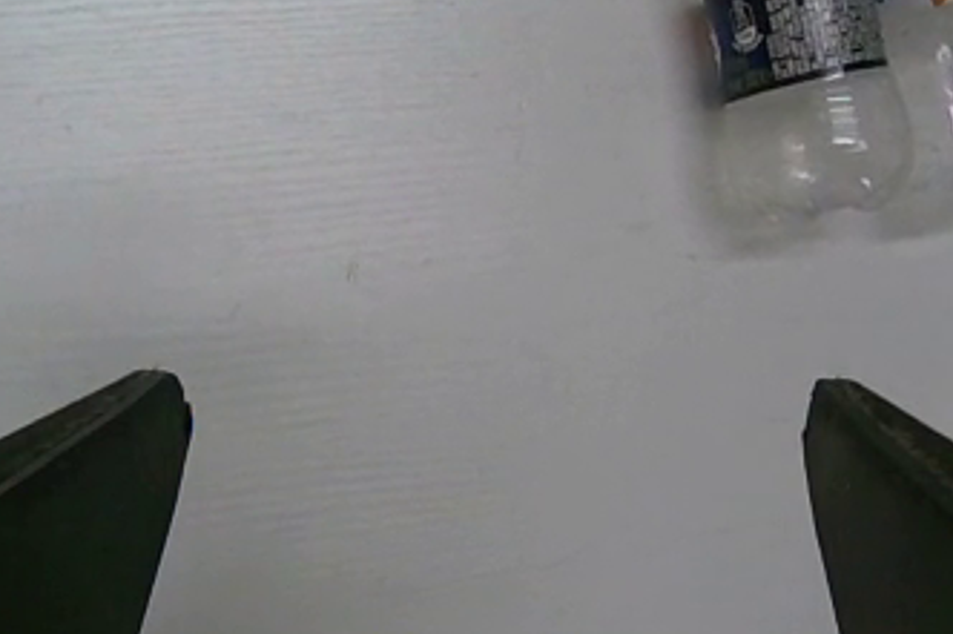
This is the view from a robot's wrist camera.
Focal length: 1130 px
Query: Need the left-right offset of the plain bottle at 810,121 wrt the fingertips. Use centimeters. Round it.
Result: About 10 centimeters right.
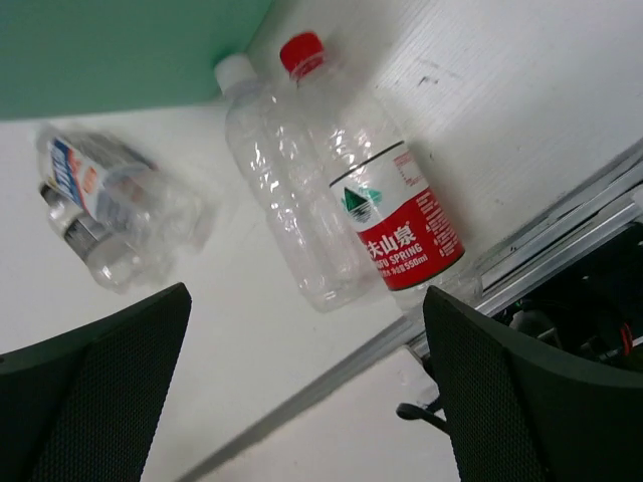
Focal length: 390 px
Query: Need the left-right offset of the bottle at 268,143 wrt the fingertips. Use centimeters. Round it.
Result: About 4 centimeters left.
